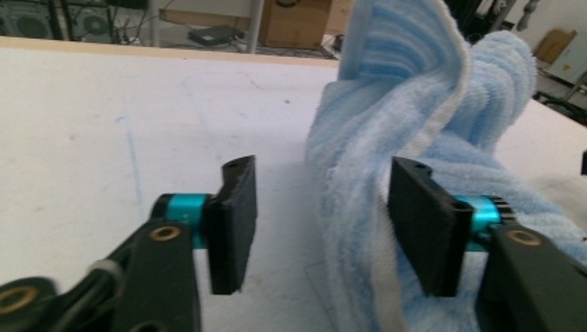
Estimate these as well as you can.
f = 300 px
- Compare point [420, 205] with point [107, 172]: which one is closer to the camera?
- Point [420, 205] is closer.
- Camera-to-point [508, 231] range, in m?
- Roughly 0.069 m from the viewpoint.
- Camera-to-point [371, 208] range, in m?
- The depth is 0.104 m.
